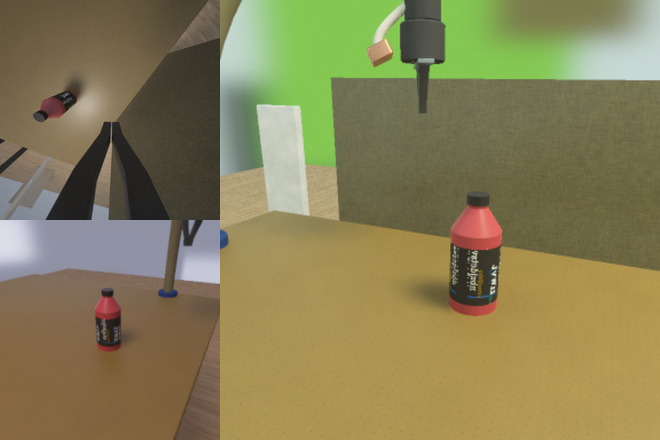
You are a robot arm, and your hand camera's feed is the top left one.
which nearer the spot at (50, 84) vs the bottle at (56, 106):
the bottle at (56, 106)
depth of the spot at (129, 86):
318 millimetres
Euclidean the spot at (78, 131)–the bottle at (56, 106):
239 millimetres
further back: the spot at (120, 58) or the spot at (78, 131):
the spot at (78, 131)
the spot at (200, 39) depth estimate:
857 millimetres
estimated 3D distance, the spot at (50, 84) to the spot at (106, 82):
230 millimetres
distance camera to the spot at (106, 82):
315 millimetres
